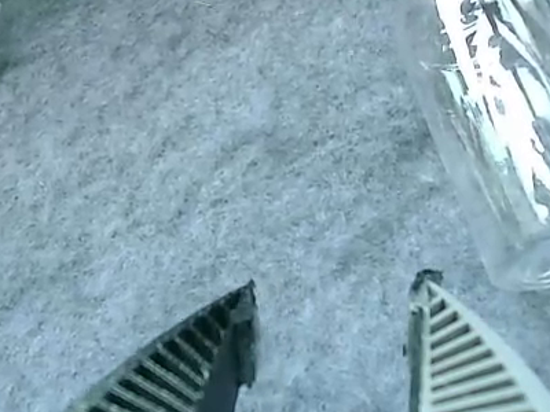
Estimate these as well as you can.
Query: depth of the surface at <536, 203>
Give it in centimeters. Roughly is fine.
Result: Around 15 cm.
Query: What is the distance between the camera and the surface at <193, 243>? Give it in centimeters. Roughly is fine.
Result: Around 20 cm.
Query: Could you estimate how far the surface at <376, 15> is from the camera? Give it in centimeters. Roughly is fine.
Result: Around 22 cm.
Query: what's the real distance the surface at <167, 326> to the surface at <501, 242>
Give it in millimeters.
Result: Around 101 mm.
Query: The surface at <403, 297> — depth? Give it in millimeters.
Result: Around 174 mm.
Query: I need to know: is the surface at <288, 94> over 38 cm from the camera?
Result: No.
